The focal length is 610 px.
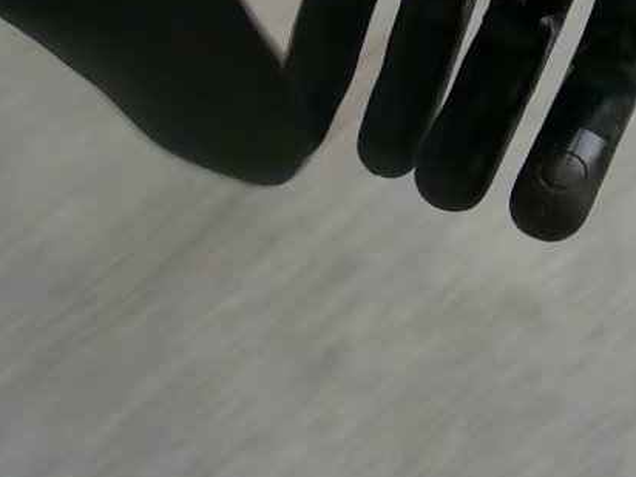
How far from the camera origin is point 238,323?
0.600 metres

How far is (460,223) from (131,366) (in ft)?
1.153

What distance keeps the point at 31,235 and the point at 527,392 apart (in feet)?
1.680

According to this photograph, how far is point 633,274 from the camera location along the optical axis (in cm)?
59.9

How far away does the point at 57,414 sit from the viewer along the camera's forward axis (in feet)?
1.922

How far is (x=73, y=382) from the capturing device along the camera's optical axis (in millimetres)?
593

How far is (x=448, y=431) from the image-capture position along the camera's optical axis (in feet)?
1.875

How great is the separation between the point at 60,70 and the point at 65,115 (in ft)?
0.174

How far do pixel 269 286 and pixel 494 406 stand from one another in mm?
247

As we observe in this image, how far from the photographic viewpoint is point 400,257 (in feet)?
2.003

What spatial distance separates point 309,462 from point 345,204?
251 millimetres

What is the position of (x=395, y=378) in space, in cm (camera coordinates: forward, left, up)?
(58.4, -7.5, -13.5)

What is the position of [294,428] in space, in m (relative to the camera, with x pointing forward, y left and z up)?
(0.576, 0.022, -0.177)

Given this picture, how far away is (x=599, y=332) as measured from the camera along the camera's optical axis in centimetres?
58.8

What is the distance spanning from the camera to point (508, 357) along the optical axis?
0.585 m

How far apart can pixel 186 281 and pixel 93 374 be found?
0.395 ft

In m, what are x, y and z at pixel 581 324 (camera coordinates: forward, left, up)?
(0.590, -0.262, -0.086)

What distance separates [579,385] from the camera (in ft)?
1.893
